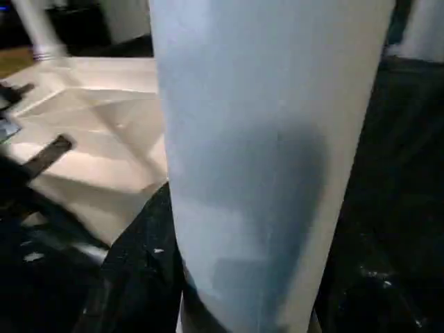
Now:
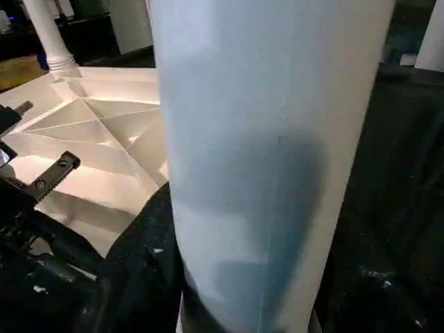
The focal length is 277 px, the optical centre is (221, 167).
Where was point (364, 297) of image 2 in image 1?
on the gripper
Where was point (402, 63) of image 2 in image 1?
[387, 54]
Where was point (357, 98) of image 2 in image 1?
on the gripper
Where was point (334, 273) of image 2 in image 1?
on the gripper
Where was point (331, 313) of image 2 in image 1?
on the gripper
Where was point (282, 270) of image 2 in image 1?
on the gripper
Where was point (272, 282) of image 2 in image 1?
on the gripper
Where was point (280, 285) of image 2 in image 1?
on the gripper
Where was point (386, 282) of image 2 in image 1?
on the gripper
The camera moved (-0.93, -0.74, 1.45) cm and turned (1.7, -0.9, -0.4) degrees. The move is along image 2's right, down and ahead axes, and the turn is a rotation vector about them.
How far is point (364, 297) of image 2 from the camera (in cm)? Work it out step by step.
Match in image 1: it moves with the camera, so can't triangulate
Depth ≈ 6.2 cm
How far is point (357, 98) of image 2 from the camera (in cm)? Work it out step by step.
Match in image 1: it moves with the camera, so can't triangulate
Depth ≈ 4.8 cm
